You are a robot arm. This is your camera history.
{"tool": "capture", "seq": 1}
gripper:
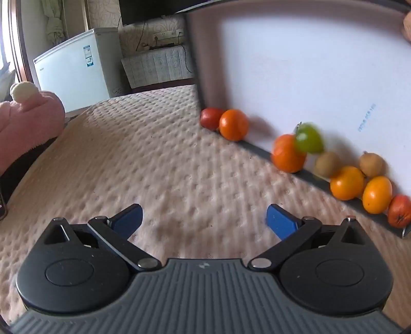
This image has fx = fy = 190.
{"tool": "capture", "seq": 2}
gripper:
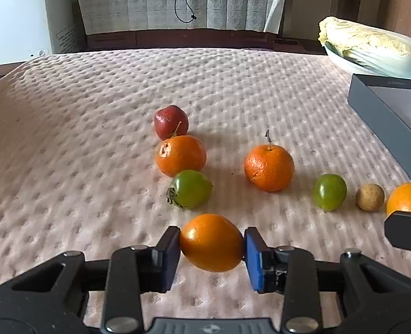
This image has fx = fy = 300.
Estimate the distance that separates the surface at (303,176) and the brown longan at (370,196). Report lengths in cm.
6.3cm.
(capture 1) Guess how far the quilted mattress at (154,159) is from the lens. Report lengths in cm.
23.7cm.
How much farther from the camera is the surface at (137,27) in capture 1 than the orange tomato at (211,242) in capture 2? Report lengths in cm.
149.4cm.
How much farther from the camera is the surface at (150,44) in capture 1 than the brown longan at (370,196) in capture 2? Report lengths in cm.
156.1cm.
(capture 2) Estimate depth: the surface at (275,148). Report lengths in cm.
23.6cm.
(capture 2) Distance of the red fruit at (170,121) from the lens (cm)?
27.6cm.
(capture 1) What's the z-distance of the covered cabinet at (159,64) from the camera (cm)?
156.0cm.
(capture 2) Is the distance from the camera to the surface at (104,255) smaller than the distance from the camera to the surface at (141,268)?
No.
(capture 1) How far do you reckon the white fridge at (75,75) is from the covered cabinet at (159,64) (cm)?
81.5cm.
